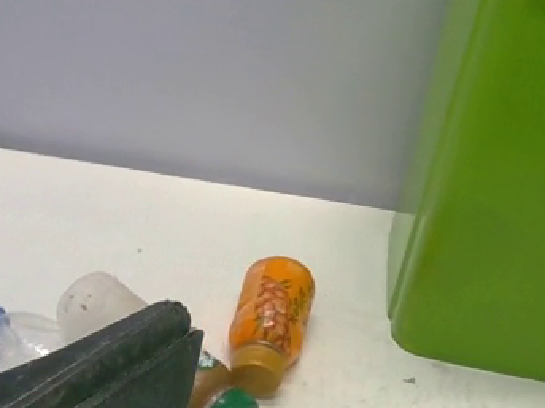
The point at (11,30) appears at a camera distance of 73 centimetres.
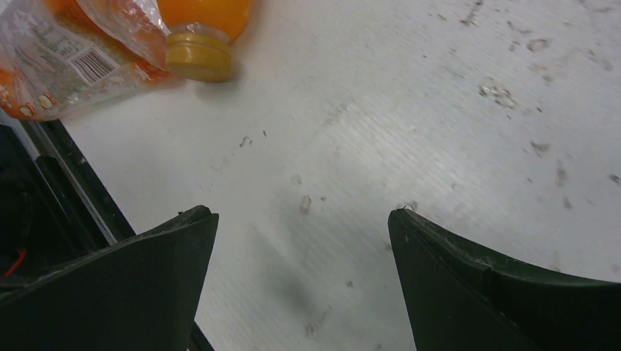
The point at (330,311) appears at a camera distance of 18 centimetres.
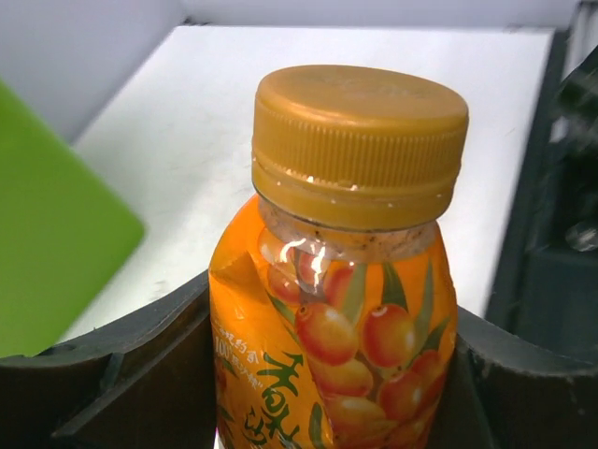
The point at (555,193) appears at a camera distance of 40 centimetres.
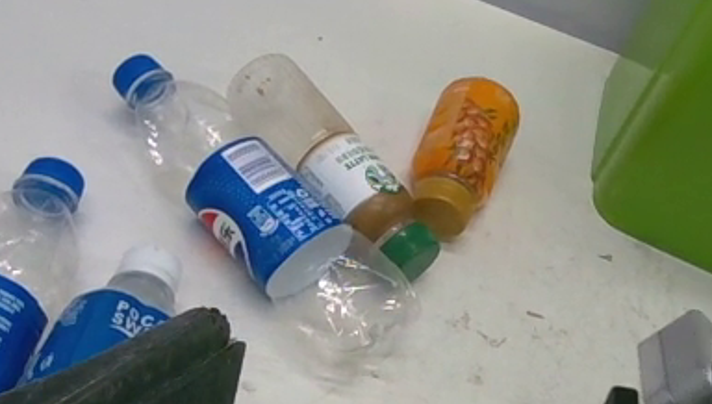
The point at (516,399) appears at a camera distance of 47 centimetres.
